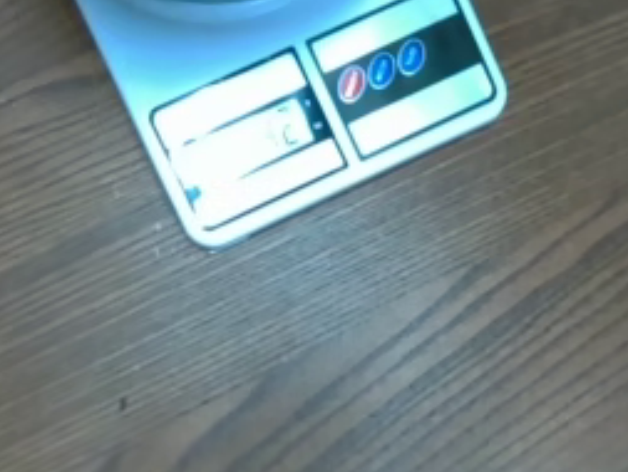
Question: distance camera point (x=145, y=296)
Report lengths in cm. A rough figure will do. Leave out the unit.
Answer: 35

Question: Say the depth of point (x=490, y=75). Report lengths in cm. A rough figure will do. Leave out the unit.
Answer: 36

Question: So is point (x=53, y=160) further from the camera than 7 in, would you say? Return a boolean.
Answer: True

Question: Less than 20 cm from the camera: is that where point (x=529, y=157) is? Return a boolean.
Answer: False

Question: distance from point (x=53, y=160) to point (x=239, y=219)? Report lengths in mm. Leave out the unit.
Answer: 88

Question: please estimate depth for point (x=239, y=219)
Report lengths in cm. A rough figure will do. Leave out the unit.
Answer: 34

